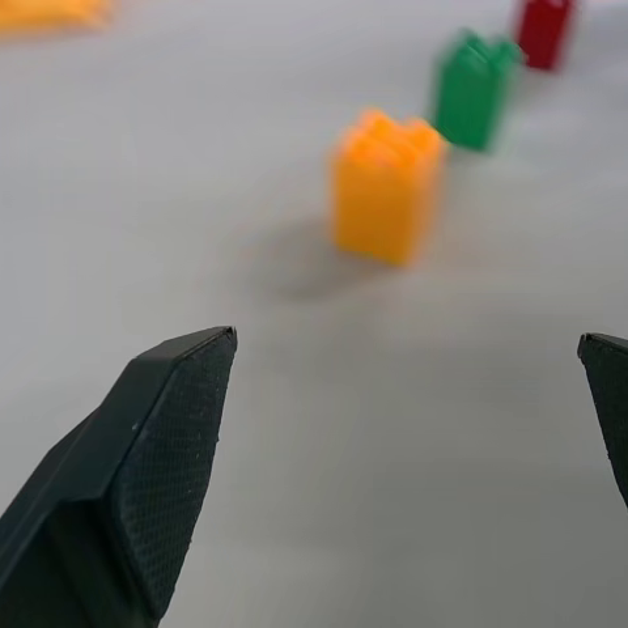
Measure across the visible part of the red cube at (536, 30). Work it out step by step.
Real size ≈ 2.9 cm
Edge pixels: (518, 26), (568, 37)
Size in the image = √((568 - 518)² + (37 - 26)²) = 51 px
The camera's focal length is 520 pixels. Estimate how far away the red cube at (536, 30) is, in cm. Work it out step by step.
Distance = focal length × real size / size in the image = 520 × 2.9 / 51 = 29.6 cm
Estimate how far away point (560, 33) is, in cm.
29.4
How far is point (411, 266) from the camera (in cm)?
18.9
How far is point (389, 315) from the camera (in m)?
0.17
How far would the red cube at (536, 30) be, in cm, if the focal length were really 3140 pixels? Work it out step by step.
Distance = focal length × real size / size in the image = 3140 × 2.9 / 51 = 178.5 cm
